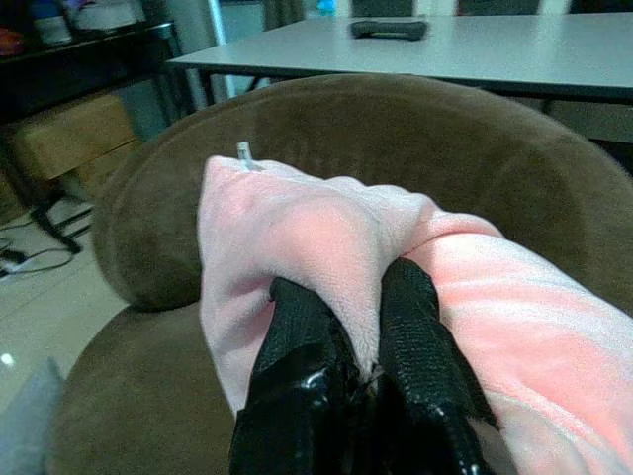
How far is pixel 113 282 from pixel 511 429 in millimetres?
731

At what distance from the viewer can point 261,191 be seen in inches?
5.68

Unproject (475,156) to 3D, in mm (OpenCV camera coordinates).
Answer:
(202, -99, 516)

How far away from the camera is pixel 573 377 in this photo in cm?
7.7

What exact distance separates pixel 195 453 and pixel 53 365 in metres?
0.394

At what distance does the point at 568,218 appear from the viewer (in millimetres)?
416

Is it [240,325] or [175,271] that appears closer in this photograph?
[240,325]

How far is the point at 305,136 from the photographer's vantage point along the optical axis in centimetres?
65.7

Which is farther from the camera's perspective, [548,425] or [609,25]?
[609,25]

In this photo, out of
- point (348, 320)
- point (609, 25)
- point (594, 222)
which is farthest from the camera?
point (609, 25)

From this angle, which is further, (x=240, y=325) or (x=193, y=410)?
(x=193, y=410)

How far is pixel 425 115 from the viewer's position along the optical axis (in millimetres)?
569

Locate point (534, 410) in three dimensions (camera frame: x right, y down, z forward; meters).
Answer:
(0.040, 0.033, 0.074)

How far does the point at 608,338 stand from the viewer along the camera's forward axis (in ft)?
0.289

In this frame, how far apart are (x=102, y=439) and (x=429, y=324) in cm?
60.3

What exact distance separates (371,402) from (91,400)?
652mm

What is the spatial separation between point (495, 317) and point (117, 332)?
0.737 metres

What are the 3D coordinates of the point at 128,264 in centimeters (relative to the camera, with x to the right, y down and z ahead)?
(-31.7, 5.1, 67.1)

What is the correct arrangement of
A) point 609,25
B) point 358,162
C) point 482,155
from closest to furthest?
point 482,155, point 358,162, point 609,25

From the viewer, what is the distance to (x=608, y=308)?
0.345 ft

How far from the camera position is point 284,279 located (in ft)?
0.258

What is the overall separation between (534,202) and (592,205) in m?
0.055

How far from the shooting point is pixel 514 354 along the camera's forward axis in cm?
8.4
